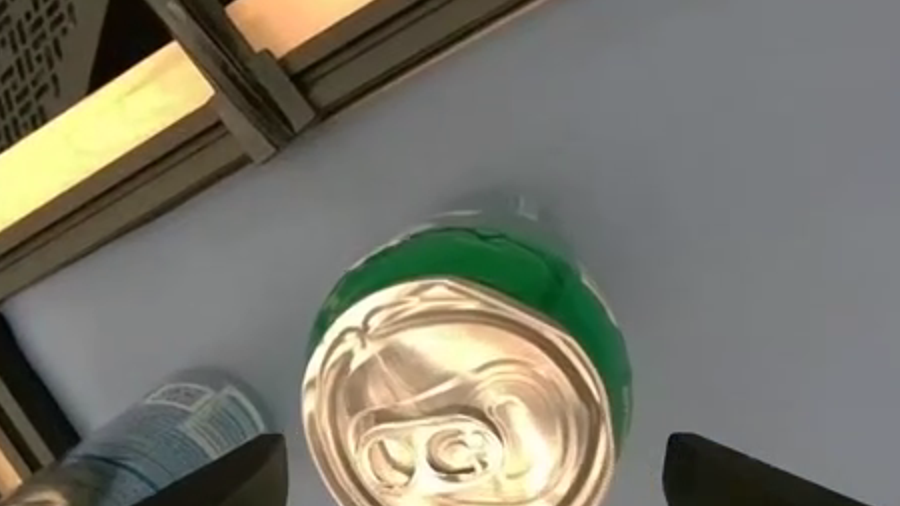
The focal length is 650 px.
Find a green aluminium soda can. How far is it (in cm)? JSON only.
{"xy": [471, 375], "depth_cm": 10.3}
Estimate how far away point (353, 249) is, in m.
0.22
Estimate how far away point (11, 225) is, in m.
0.22
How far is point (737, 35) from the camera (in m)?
0.19
